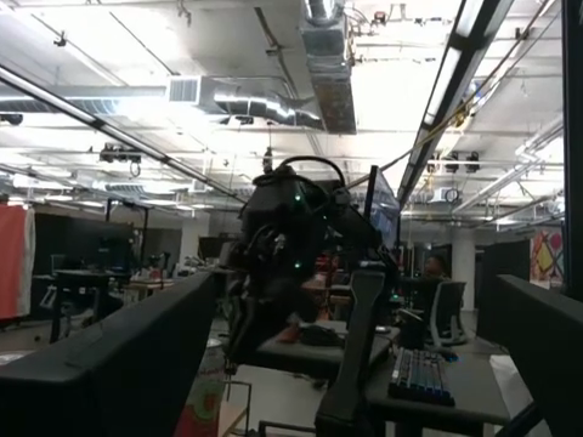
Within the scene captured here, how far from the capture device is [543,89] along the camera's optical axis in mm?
3425

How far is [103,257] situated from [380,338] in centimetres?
329.3

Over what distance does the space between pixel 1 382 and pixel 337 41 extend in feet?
9.722

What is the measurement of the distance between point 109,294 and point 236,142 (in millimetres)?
2276

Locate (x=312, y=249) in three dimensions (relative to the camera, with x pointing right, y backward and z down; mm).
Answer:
(28, -505, 40)

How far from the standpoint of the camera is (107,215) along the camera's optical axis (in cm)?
512.6

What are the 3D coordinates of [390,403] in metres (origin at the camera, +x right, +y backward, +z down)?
(0.231, -0.891, 0.430)

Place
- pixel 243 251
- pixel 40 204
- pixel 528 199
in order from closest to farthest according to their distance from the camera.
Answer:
1. pixel 243 251
2. pixel 528 199
3. pixel 40 204

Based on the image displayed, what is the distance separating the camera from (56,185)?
5.245m

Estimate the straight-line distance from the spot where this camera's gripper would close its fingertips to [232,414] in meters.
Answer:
0.558

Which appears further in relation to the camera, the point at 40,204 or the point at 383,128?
the point at 40,204

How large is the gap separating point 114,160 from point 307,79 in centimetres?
288.1

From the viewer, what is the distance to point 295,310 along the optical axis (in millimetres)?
427

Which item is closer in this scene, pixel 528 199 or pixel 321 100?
pixel 321 100

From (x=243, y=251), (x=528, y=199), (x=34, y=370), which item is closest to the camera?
(x=34, y=370)

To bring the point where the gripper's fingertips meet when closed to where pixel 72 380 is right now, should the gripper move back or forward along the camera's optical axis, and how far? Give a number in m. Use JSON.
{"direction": "back", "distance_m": 0.051}

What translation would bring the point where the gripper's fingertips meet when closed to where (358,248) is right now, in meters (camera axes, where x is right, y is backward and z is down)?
(0.100, -0.566, 0.031)

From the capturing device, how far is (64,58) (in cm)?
371.3

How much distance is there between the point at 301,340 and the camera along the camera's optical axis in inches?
45.19

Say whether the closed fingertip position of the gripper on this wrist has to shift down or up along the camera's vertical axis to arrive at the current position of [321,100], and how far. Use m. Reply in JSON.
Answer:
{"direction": "up", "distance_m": 1.056}

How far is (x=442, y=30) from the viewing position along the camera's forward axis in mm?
2874

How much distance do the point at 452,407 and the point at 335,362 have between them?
28.9 centimetres

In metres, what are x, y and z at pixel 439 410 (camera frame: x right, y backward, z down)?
(0.334, -0.859, 0.436)

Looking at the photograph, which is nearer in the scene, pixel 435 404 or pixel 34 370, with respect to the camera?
pixel 34 370

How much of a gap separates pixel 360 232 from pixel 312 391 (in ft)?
9.681

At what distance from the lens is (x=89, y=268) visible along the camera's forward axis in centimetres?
373.7

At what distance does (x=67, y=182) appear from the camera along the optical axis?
5187 mm
